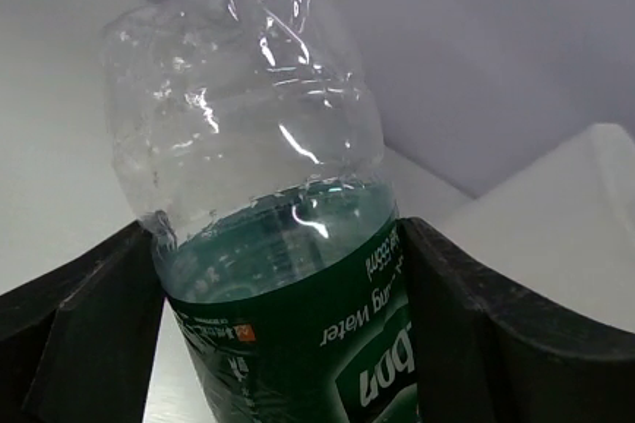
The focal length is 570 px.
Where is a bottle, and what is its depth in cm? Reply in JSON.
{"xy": [306, 267], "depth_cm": 11.7}
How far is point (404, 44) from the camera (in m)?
0.660
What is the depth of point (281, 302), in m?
0.115
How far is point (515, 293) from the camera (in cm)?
9.2
